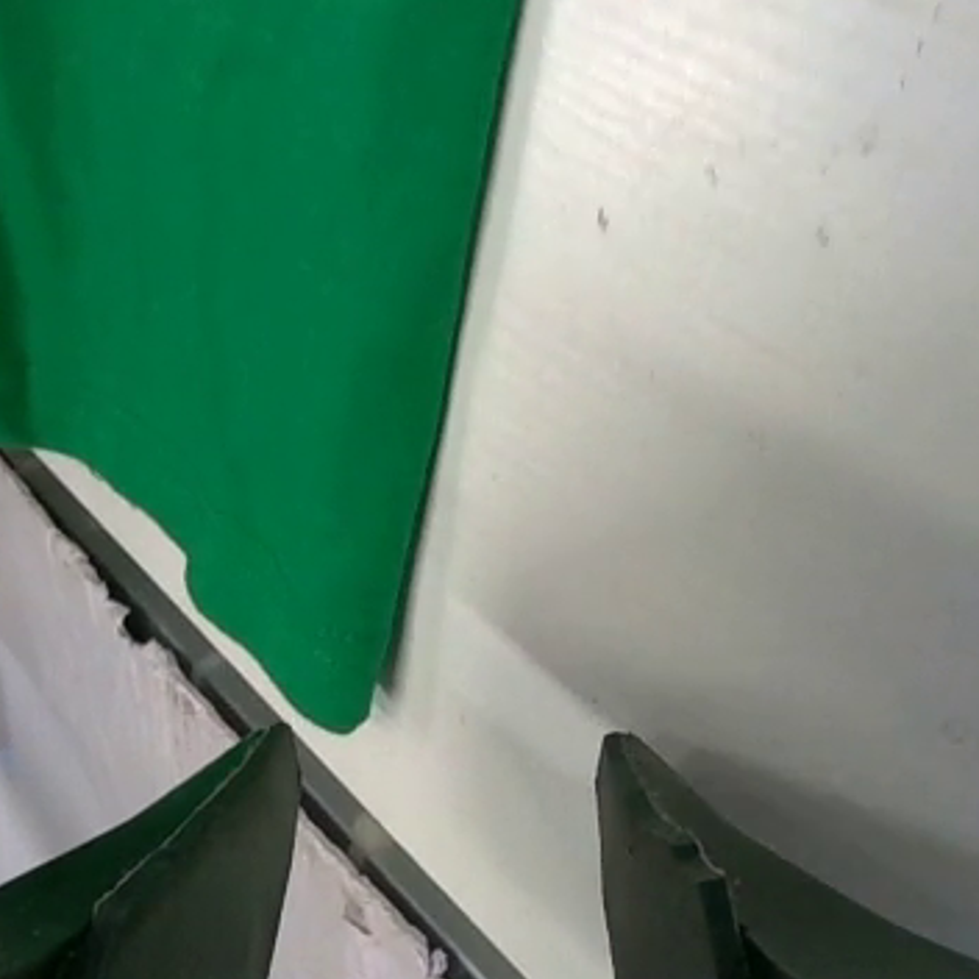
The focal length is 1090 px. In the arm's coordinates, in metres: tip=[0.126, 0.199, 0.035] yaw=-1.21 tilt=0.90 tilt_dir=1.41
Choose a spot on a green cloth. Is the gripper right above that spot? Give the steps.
Green cloth: at (162, 184)
Going straight down, the gripper lands at: (566, 693)
Error right in the image: about -0.089 m
Error up in the image: about 0.065 m
Image right, in the arm's axes = (cos(yaw), sin(yaw)) = (cos(-1.21), sin(-1.21)) = (0.353, -0.936)
Image up, in the arm's axes = (-sin(yaw), cos(yaw)) = (0.936, 0.353)
Move = error right * image right + error up * image up = -0.089 * (0.353, -0.936) + 0.065 * (0.936, 0.353) = (0.029, 0.106) m
Target = tip + move = (0.126, 0.199) + (0.029, 0.106) = (0.155, 0.305) m
Distance to move = sqrt(0.029^2 + 0.106^2) = 0.110 m
Lined up (within 0.02 m)? 0.110 >= 0.02, so no
